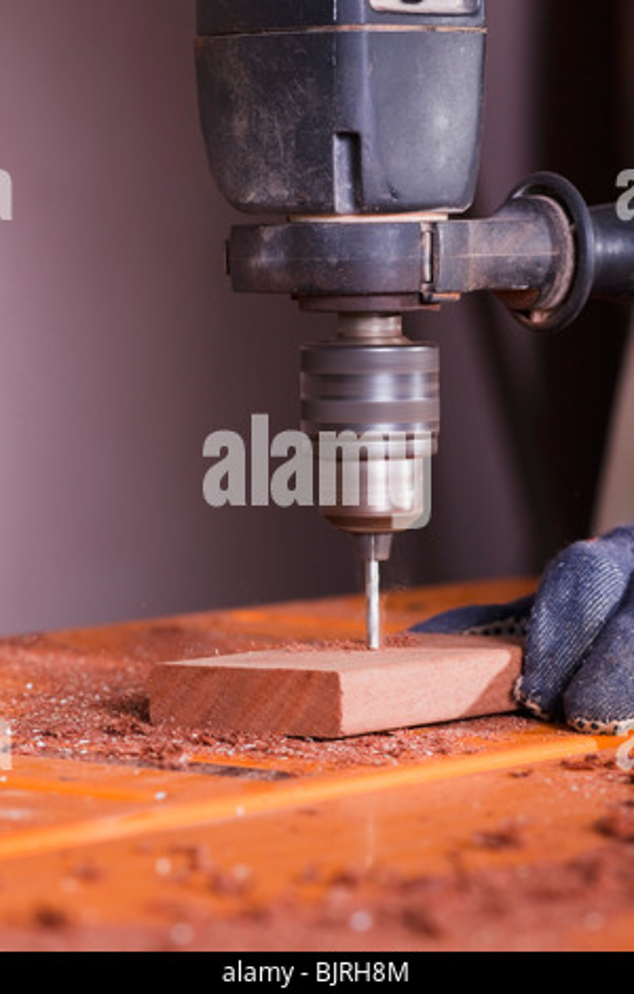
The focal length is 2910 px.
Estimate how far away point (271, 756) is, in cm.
86.6
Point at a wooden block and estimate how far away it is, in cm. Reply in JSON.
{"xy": [341, 690], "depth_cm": 87.9}
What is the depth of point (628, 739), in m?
0.901
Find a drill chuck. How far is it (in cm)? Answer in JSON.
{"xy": [373, 426], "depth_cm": 88.3}
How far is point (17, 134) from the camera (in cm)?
119.2
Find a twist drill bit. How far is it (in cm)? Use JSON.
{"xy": [373, 603], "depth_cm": 92.9}
